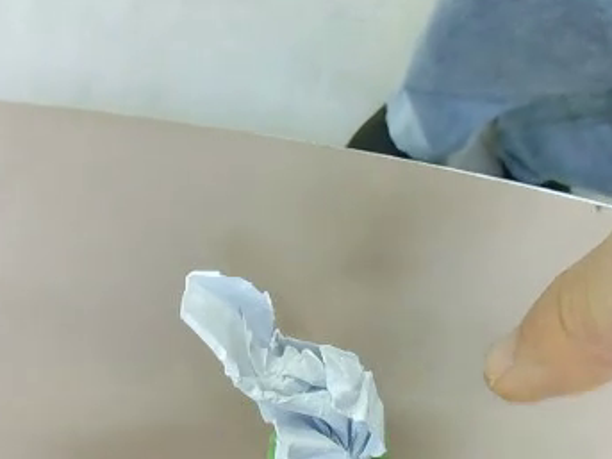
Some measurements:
nearest pick (the paper at (302,377), the point at (252,20)):
the paper at (302,377)
nearest to cam (the point at (59,84)|the point at (297,165)):
the point at (297,165)
direct distance the paper at (302,377)–the point at (252,20):
97.0 centimeters
Euclidean distance the point at (297,165) to the point at (140,163):
3.9 centimeters
farther from viewpoint the point at (366,6) vs the point at (107,443):
the point at (366,6)
